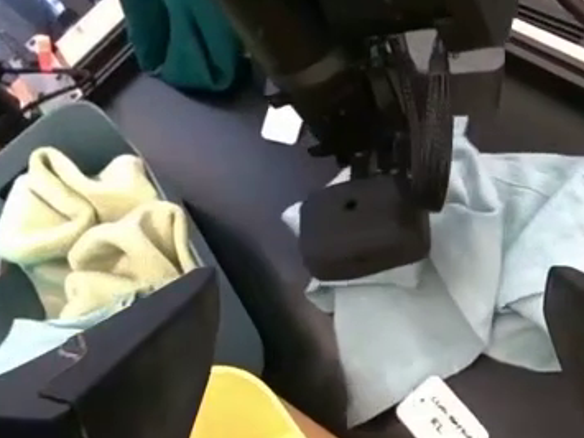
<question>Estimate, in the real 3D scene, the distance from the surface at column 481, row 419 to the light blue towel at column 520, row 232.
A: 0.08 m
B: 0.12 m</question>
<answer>B</answer>
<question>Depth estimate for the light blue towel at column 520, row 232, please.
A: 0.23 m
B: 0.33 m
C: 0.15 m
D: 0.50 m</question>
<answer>B</answer>
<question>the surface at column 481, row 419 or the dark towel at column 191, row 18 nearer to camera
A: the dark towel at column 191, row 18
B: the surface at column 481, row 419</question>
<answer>B</answer>
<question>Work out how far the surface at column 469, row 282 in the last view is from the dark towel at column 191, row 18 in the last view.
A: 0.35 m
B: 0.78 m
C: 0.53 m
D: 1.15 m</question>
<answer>A</answer>
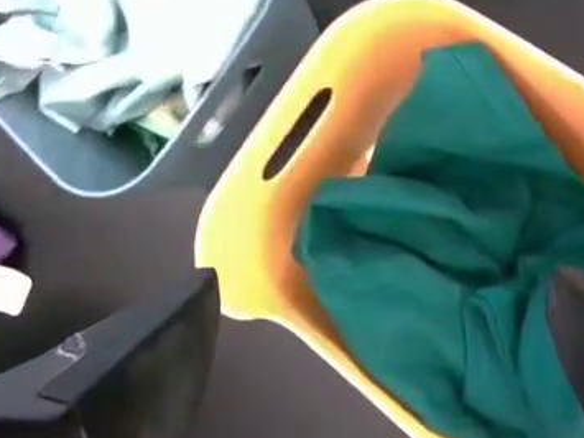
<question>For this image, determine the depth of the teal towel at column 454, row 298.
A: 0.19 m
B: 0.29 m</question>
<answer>B</answer>
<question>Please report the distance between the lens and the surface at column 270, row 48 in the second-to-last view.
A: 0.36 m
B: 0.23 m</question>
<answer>B</answer>
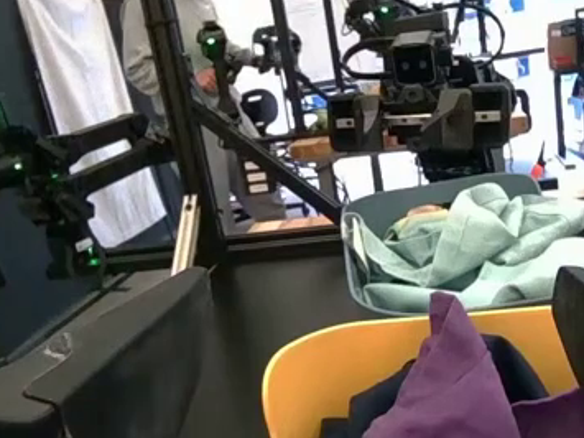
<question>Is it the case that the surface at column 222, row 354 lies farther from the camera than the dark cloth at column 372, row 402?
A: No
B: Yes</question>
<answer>B</answer>
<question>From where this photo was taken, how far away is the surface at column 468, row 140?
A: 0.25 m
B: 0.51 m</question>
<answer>B</answer>
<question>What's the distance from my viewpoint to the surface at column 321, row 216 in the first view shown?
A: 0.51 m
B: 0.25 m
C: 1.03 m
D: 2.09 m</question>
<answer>B</answer>
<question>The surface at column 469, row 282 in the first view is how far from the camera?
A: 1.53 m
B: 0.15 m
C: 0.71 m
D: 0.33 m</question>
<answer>D</answer>
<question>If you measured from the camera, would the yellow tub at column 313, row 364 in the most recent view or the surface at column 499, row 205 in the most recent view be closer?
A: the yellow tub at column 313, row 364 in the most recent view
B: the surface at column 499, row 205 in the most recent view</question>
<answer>A</answer>
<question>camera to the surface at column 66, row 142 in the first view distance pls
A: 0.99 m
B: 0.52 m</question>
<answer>B</answer>
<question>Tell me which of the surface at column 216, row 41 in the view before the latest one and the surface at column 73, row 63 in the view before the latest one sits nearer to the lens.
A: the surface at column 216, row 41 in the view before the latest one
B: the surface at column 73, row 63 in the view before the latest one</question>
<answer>A</answer>
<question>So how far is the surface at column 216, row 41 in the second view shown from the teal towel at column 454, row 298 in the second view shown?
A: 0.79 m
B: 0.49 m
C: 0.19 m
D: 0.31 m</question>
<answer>C</answer>
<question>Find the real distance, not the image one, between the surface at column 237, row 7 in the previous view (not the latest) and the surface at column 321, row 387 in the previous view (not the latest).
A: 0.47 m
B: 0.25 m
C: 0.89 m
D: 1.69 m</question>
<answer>B</answer>
